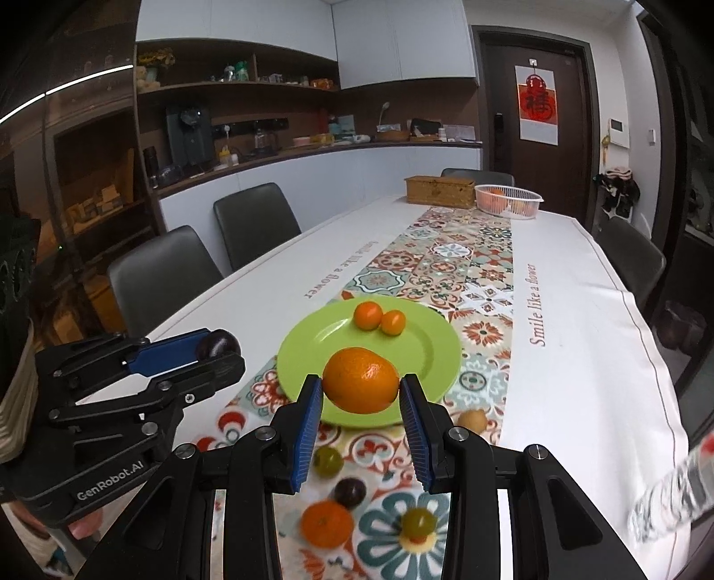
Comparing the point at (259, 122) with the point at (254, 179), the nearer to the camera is the point at (254, 179).
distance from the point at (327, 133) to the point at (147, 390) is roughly 255.2 centimeters
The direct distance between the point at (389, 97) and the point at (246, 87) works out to 117.2 centimeters.
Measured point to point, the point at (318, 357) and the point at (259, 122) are 180.3 centimeters apart.
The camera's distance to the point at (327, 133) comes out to 208.0 centimeters.
